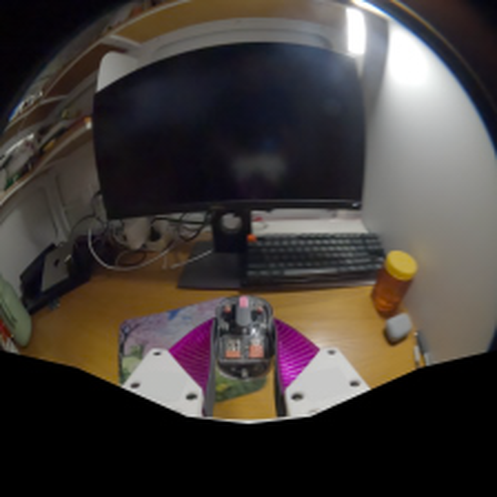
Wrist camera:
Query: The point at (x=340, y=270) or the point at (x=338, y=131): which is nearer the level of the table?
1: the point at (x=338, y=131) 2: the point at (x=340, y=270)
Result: 2
